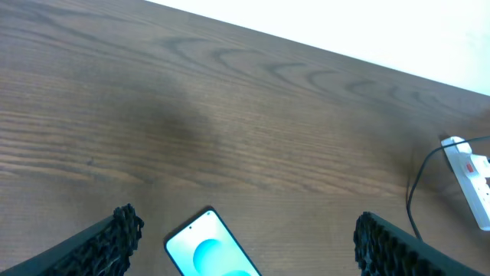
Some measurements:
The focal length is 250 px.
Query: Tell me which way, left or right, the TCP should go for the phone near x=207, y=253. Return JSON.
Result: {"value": "left"}
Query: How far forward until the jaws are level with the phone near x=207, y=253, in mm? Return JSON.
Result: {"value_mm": 140}
